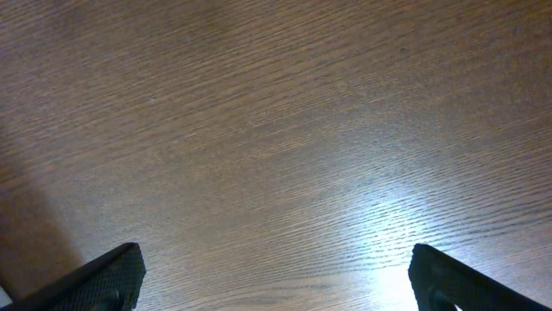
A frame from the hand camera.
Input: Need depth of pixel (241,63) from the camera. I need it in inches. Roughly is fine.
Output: 8 in, roughly.
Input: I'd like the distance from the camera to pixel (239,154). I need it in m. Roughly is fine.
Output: 0.21 m, roughly.
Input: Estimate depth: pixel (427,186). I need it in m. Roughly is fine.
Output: The depth is 0.22 m.
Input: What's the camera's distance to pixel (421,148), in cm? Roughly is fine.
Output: I'd say 21 cm.
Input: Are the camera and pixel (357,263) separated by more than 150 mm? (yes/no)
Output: yes
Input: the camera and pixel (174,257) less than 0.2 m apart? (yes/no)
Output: no
